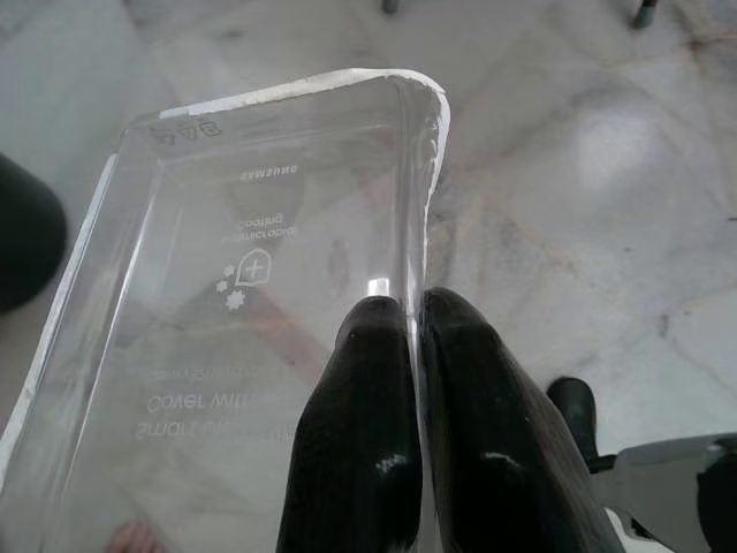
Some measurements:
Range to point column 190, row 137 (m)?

0.145 m

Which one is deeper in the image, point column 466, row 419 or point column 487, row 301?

point column 487, row 301

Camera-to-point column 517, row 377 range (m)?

0.066 m

